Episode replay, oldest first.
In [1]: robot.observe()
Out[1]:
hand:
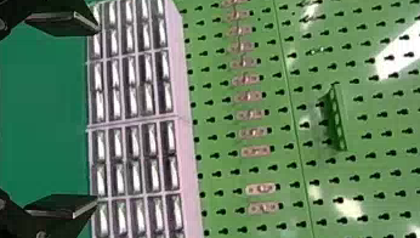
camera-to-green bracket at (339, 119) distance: 61.7 cm
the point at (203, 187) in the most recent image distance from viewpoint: 71.2 cm
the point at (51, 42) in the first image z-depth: 54.9 cm
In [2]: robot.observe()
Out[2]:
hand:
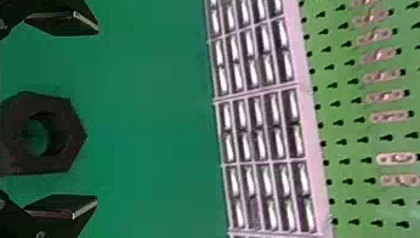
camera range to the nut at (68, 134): 31.1 cm
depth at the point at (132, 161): 44.3 cm
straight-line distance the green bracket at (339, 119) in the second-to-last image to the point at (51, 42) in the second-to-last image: 66.3 cm
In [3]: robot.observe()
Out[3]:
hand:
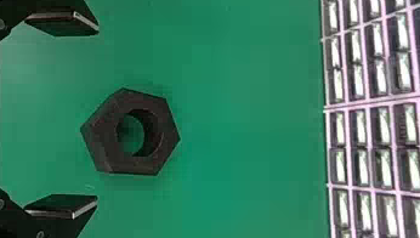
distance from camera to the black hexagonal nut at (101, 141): 25.2 cm
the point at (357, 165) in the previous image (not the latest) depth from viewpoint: 64.1 cm
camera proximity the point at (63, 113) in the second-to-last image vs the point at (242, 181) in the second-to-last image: the point at (63, 113) in the second-to-last image
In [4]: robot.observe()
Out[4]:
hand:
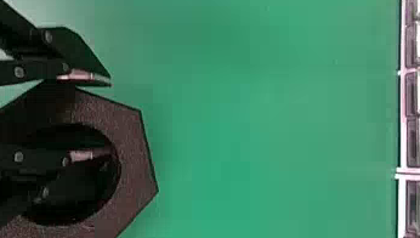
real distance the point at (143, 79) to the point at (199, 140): 6.9 cm
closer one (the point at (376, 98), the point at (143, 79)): the point at (143, 79)
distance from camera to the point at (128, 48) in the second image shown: 46.7 cm
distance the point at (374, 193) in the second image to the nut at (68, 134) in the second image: 66.3 cm
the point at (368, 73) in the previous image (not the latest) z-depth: 50.9 cm
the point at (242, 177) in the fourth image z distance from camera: 24.6 cm
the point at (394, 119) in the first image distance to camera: 65.4 cm
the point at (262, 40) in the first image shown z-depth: 74.5 cm
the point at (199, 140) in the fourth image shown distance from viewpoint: 22.8 cm
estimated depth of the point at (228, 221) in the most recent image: 23.6 cm
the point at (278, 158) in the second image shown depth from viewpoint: 59.4 cm
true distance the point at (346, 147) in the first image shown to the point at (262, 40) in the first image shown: 36.6 cm
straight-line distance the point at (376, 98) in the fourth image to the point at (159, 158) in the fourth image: 34.1 cm
